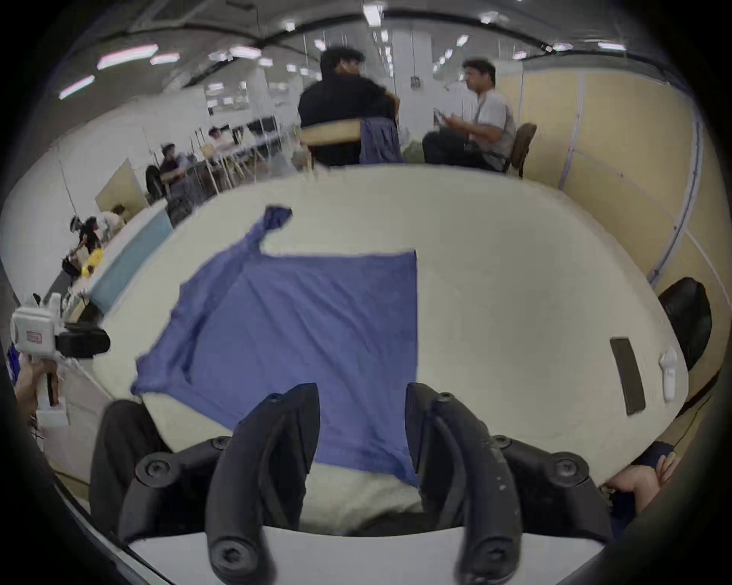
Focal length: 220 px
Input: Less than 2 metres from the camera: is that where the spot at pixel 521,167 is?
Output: Yes.
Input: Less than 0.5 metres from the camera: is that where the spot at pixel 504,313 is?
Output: Yes.
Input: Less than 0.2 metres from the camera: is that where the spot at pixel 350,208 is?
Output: No.
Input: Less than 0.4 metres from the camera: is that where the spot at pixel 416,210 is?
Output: No.
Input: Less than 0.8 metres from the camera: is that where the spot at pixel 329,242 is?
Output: Yes.
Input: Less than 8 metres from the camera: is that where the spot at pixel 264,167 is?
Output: Yes.
